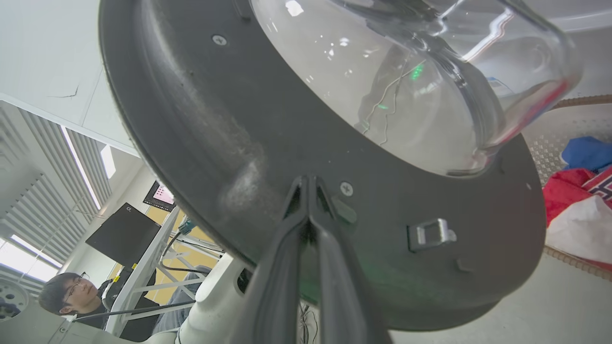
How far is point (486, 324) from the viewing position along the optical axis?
472 mm

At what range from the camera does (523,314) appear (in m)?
0.421

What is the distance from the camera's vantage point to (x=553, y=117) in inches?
16.00

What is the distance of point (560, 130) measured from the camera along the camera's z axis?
40.9 centimetres

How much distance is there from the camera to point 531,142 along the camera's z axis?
44.4 cm

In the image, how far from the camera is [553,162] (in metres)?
0.419

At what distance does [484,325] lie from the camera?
1.560 feet

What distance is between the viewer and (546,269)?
0.415m

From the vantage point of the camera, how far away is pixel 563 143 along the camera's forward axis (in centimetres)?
40.4
